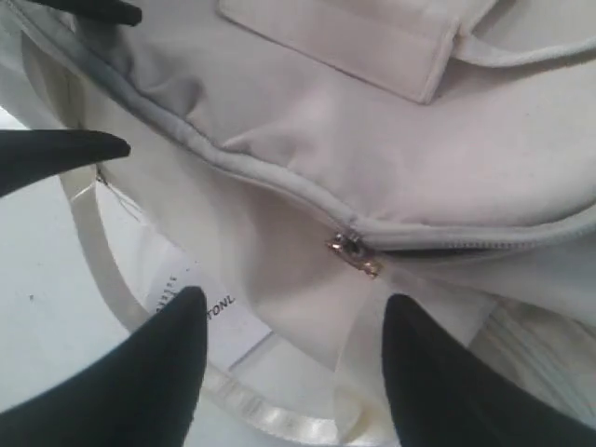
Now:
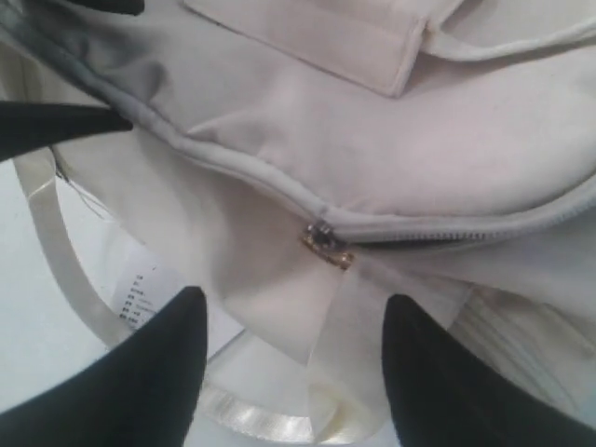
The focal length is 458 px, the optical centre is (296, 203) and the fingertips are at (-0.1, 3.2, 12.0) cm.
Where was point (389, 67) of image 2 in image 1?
[420, 74]
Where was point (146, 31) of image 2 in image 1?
[186, 45]
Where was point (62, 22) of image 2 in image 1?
[110, 40]
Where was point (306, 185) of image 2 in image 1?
[335, 195]
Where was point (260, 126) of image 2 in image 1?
[291, 137]
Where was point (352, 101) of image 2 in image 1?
[379, 111]
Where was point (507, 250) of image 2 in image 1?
[532, 262]
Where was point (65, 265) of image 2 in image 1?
[103, 266]
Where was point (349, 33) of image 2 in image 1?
[381, 38]
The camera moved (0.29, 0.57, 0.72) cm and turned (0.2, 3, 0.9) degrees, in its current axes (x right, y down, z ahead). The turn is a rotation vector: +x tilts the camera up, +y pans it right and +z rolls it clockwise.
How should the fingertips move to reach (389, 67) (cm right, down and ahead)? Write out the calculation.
In image 1: (420, 74)
Lens distortion: small
Without the rotation = (420, 74) rotated by (-0.2, -3, -0.9) degrees = (393, 76)
Shift in y = 76 - 67 = 9 px, too small to triangulate
Estimated depth ≈ 19.8 cm
Right of the camera = (x - centre x) × depth / focal length = (389 - 296) × 19.8 / 458 = 4.0 cm
Down from the camera = (y - centre y) × depth / focal length = (67 - 203) × 19.8 / 458 = -5.9 cm
Offset = (right, down, depth) - fingertips = (4.0, -5.9, 19.8) - (-0.1, 3.2, 12.0) = (4.1, -9.1, 7.8) cm
Is that point where the fingertips would close? no
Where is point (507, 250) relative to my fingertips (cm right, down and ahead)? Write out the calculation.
In image 1: (532, 262)
Lens distortion: small
Without the rotation = (532, 262) rotated by (-0.2, -3, -0.9) degrees = (503, 259)
Shift in y = 259 - 250 = 9 px, too small to triangulate
Estimated depth ≈ 14.2 cm
Right of the camera = (x - centre x) × depth / focal length = (507 - 296) × 14.2 / 458 = 6.5 cm
Down from the camera = (y - centre y) × depth / focal length = (250 - 203) × 14.2 / 458 = 1.5 cm
Offset = (right, down, depth) - fingertips = (6.5, 1.5, 14.2) - (-0.1, 3.2, 12.0) = (6.6, -1.7, 2.2) cm
Is that point where the fingertips would close? no
